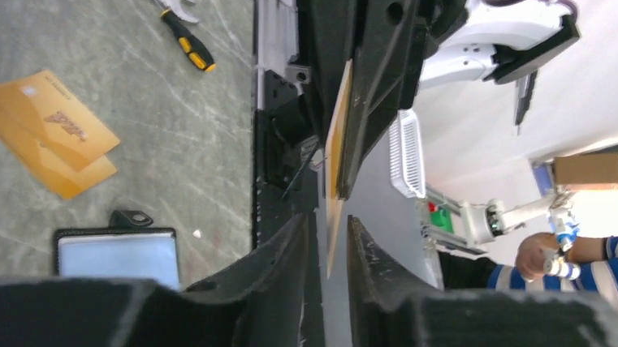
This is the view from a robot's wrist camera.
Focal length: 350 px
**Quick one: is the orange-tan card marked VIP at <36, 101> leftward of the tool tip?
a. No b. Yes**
b

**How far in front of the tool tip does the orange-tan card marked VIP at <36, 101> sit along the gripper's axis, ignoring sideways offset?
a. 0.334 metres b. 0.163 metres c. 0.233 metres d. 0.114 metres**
b

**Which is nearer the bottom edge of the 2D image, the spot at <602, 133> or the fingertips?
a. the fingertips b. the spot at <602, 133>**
a

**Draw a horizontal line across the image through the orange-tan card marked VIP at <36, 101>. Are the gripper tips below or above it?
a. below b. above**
a

